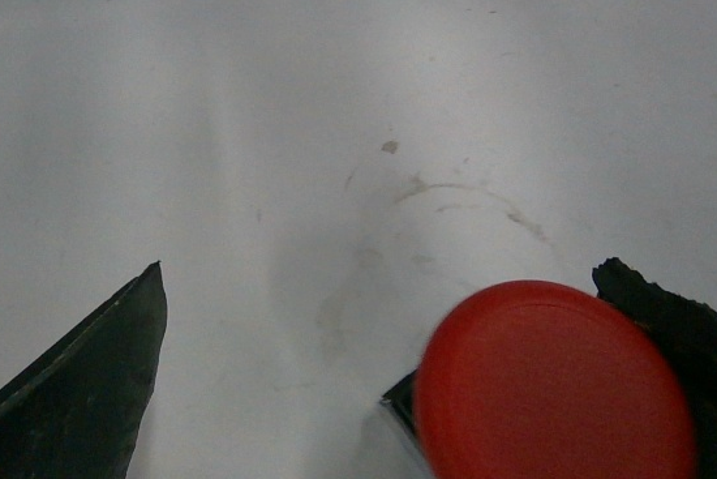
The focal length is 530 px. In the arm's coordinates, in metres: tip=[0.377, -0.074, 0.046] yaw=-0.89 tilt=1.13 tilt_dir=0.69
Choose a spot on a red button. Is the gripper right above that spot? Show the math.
Red button: at (552, 380)
Where the gripper would land: (371, 366)
Error right in the image: about 0.023 m
Error up in the image: about -0.020 m
Image right, in the arm's axes = (cos(yaw), sin(yaw)) = (cos(-0.89), sin(-0.89)) = (0.629, -0.777)
Image up, in the arm's axes = (-sin(yaw), cos(yaw)) = (0.777, 0.629)
Move = error right * image right + error up * image up = 0.023 * (0.629, -0.777) + (-0.020) * (0.777, 0.629) = (-0.001, -0.030) m
New position = tip + move = (0.377, -0.074) + (-0.001, -0.030) = (0.376, -0.104) m
Length of the move = sqrt((-0.001)^2 + (-0.030)^2) = 0.030 m
Lined up (within 0.02 m)? 0.030 >= 0.02, so no
